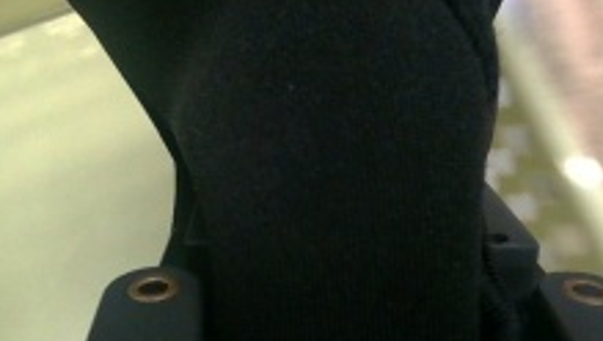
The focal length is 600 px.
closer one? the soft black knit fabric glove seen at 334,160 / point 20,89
the soft black knit fabric glove seen at 334,160

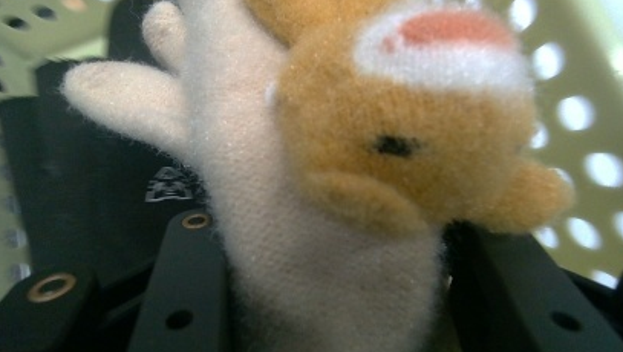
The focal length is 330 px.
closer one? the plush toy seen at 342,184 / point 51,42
the plush toy seen at 342,184

